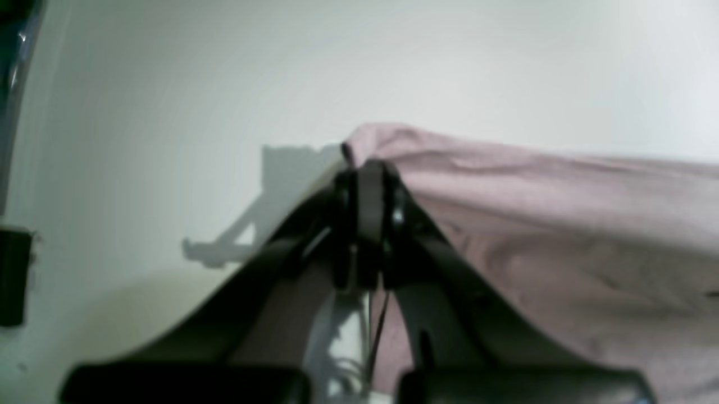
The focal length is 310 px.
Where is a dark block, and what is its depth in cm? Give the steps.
Pixel: (13, 275)
Edge pixels: (16, 230), (16, 325)
Span in pixels = 325 − 230 = 95 px
Real span ≈ 7.8 cm
Depth = focal length × real span ÷ span in pixels = 310 × 7.8 ÷ 95 = 25.5 cm
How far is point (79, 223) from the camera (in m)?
0.26
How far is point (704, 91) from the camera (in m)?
0.21
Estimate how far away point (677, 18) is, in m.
0.22
